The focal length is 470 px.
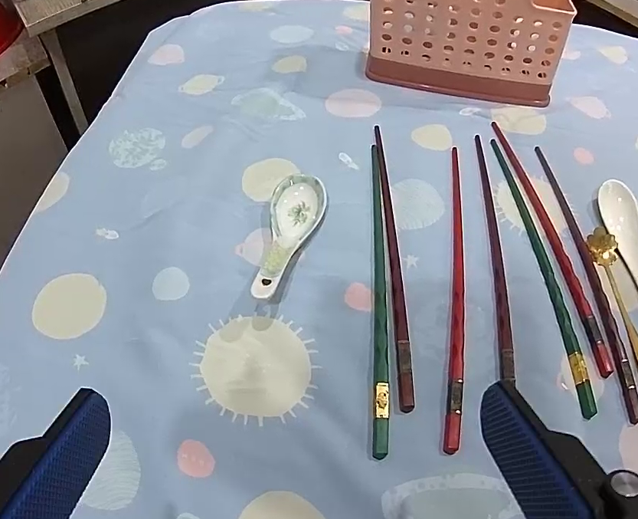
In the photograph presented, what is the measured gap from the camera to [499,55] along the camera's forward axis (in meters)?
0.377

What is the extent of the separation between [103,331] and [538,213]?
311 millimetres

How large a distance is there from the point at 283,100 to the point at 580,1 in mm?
649

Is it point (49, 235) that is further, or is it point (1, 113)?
point (1, 113)

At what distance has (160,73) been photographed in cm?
44.7

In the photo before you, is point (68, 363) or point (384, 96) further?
point (384, 96)

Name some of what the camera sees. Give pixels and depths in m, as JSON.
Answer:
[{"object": "gold flower-headed spoon", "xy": [618, 302], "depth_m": 0.275}, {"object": "patterned ceramic spoon", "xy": [292, 232], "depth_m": 0.312}, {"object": "plain white ceramic spoon", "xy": [633, 255], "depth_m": 0.293}, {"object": "pink perforated utensil holder", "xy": [467, 18], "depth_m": 0.352}]

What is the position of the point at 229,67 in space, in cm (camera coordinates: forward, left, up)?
(44.5, 8.9, 19.4)

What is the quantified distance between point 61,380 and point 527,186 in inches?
13.86

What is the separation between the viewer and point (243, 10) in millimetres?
522

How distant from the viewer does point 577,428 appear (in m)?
0.225

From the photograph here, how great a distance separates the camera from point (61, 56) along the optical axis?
0.559 meters

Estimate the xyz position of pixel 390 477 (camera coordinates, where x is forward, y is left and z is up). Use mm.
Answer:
(215, -37, -108)

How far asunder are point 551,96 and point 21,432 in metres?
0.524

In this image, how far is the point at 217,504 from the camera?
0.673 feet

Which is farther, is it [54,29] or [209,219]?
[54,29]

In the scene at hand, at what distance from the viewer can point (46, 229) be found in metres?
0.318

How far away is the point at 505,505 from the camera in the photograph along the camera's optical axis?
0.202 meters
